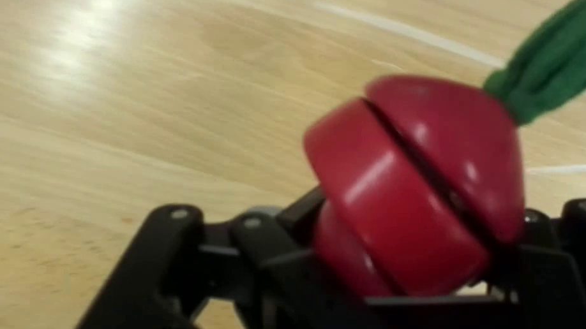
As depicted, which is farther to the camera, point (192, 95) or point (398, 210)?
point (192, 95)

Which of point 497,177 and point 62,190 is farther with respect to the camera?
point 62,190

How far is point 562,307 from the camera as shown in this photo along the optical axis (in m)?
0.080

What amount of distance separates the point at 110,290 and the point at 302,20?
0.578 feet

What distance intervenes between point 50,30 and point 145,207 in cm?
10.4

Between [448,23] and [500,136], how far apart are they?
0.455 ft

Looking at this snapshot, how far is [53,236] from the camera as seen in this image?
24.8 centimetres

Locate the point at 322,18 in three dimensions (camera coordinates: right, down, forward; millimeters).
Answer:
(14, -72, 234)

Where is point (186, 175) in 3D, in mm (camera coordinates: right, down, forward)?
(-55, 6, 242)

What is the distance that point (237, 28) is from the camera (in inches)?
9.35

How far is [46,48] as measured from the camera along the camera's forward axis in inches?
9.69

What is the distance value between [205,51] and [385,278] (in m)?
0.170

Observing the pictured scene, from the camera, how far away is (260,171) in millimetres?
238

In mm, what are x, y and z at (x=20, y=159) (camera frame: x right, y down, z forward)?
(-143, -3, 249)

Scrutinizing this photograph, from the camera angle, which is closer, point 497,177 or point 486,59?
point 497,177

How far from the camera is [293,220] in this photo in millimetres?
122

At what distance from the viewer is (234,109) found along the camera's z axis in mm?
239

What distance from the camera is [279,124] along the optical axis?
237 mm

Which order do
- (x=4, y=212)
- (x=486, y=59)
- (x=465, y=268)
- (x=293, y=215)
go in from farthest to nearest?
(x=4, y=212), (x=486, y=59), (x=293, y=215), (x=465, y=268)

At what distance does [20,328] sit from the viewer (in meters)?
0.251

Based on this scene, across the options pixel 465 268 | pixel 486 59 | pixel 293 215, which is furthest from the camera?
pixel 486 59

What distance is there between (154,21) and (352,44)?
0.101 meters
